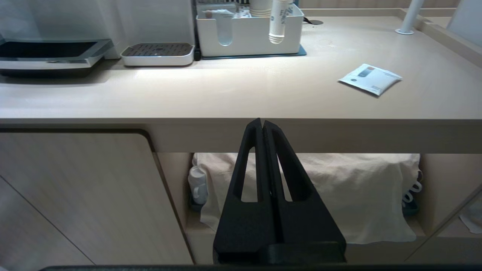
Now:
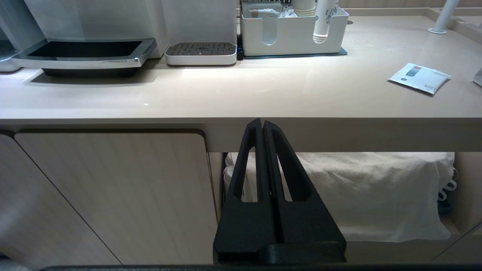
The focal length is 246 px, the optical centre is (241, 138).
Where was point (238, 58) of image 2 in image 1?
[195, 59]
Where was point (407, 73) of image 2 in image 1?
[359, 74]
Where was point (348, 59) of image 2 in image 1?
[307, 60]
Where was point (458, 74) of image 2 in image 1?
[411, 75]
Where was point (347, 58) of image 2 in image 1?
[307, 59]
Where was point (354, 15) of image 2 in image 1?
[324, 15]
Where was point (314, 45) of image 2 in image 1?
[271, 45]
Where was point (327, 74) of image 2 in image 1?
[279, 74]
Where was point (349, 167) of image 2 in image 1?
[313, 168]
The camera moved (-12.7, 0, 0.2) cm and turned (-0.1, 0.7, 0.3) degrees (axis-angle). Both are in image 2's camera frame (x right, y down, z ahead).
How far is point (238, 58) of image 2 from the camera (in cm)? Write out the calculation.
In image 1: (195, 59)
Lens distortion: small
Corrected for the turn = (195, 59) rotated by (0.1, -0.7, -0.3) degrees = (191, 59)
Parallax in x = 191 - 238 = -47 px
Pixels from centre = 191 - 241 = -50 px
Depth = (focal length * move right - pixels from centre * move ahead) / parallax = (246 * (-12.7) - (-50) * 0.2) / (-47) = (-3124.2 - (-10)) / (-47) = -3114.2 / (-47) = 66.3 cm
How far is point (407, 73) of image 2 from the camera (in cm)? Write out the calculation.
In image 1: (359, 74)
Lens distortion: small
Corrected for the turn = (359, 74) rotated by (0.1, -0.7, -0.3) degrees = (355, 73)
Parallax in x = 355 - 407 = -52 px
Pixels from centre = 355 - 241 = 114 px
Depth = (focal length * move right - pixels from centre * move ahead) / parallax = (246 * (-12.7) - 114 * 0.2) / (-52) = (-3124.2 - 22.8) / (-52) = -3147 / (-52) = 60.5 cm
